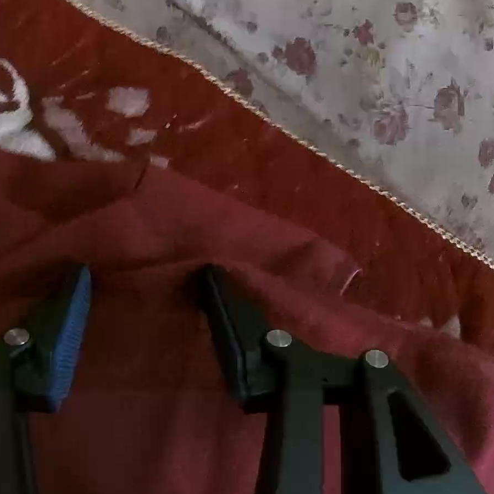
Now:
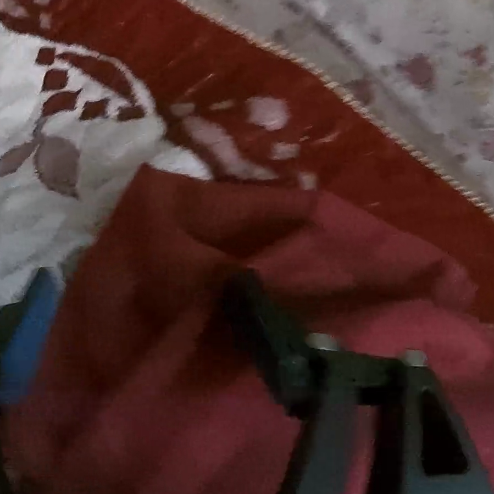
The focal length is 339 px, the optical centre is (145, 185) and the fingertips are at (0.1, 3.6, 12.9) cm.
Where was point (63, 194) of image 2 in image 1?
out of view
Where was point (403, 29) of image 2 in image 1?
[281, 15]
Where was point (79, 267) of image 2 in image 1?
out of view
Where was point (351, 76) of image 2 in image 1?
[230, 67]
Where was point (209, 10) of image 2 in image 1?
[98, 11]
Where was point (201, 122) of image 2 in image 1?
[58, 110]
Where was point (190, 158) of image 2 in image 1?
[37, 140]
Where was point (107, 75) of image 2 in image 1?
out of view
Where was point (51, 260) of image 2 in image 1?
out of view
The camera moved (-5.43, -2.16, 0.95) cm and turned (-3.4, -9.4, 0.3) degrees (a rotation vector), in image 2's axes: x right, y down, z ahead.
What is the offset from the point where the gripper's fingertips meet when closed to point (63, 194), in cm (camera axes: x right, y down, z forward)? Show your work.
In image 1: out of view, so can't triangulate
Estimated depth ≈ 19.7 cm
Right of the camera = (x - centre x) × depth / focal length = (63 - 145) × 19.7 / 339 = -4.8 cm
Down from the camera = (y - centre y) × depth / focal length = (194 - 185) × 19.7 / 339 = 0.5 cm
From the fingertips = (right, down, depth) - fingertips = (-4.8, 0.5, 19.7) - (0.1, 3.6, 12.9) = (-4.9, -3.1, 6.8) cm
Between the fingers? no
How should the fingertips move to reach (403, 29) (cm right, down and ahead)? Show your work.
In image 1: (281, 15)
Lens distortion: too large to triangulate
Estimated depth ≈ 16.2 cm
Right of the camera ≈ 17.6 cm
Down from the camera ≈ -10.6 cm
From the fingertips = (right, down, depth) - fingertips = (17.6, -10.6, 16.2) - (0.1, 3.6, 12.9) = (17.5, -14.2, 3.3) cm
Between the fingers? no
